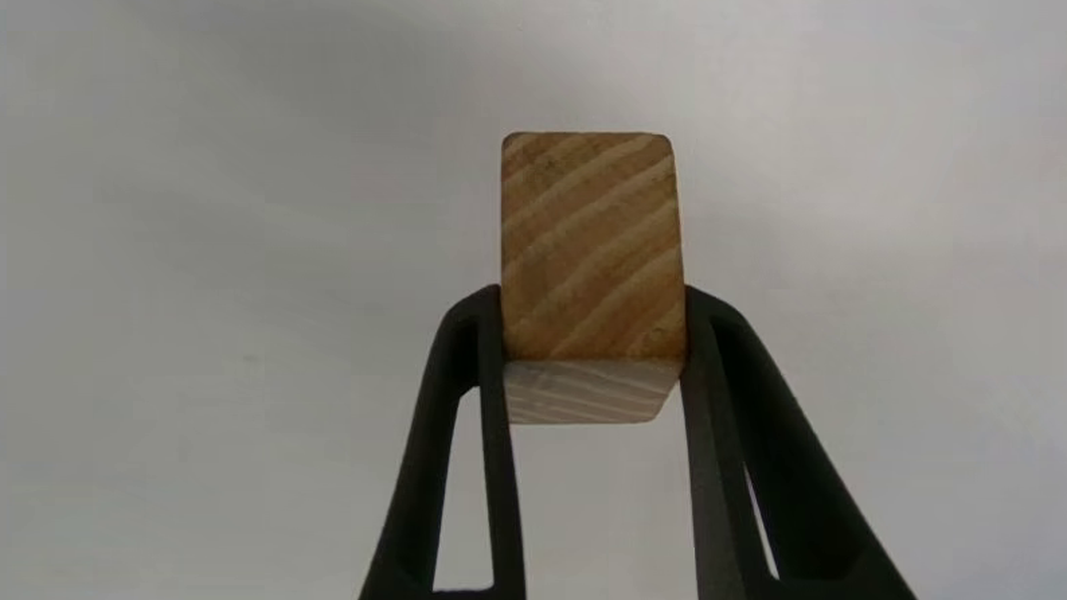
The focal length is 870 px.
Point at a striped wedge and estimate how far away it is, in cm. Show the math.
Position in the image: (589, 242)
Endpoints: (500, 278), (683, 278)
Apparent size = 683 - 500 = 183 px
Real size ≈ 2.4 cm
Depth = focal length · real size / apparent size = 870 · 2.4 / 183 = 11.4 cm
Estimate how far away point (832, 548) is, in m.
0.088
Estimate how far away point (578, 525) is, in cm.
25.0
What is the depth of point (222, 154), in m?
0.193
